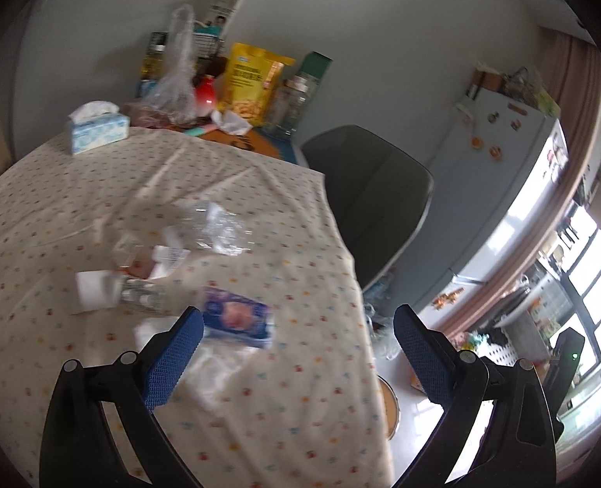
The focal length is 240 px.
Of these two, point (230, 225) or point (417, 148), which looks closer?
point (230, 225)

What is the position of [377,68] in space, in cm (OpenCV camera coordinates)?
(33.7, -75.8, 79.1)

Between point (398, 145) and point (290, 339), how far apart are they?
3.641 feet

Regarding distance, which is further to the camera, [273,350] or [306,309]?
[306,309]

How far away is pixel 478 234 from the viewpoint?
0.81 metres

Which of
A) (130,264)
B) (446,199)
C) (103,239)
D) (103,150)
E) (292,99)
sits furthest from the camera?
(446,199)

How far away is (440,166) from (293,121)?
78.7 centimetres

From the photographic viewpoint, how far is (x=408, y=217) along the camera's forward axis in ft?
2.09

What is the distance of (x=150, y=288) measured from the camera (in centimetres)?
17.6

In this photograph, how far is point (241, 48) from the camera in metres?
0.55

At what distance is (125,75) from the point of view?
63.7 centimetres

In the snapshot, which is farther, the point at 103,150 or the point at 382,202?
the point at 382,202

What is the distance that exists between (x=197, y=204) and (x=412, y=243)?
112.1 cm

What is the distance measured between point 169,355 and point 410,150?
4.155 ft

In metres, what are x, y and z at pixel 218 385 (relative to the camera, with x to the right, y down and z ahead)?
(-0.065, 0.113, 0.159)

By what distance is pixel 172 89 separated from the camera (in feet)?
1.59

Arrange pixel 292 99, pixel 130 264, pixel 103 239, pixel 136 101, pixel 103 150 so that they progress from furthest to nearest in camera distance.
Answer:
1. pixel 292 99
2. pixel 136 101
3. pixel 103 150
4. pixel 103 239
5. pixel 130 264

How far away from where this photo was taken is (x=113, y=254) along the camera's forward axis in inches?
7.90

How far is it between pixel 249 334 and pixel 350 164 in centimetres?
70.7

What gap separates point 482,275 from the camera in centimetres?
96.7

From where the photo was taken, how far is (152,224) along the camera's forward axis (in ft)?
0.86

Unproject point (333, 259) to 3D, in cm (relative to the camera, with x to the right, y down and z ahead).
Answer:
(5.0, 2.3, 36.1)

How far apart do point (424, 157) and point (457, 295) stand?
74.1cm
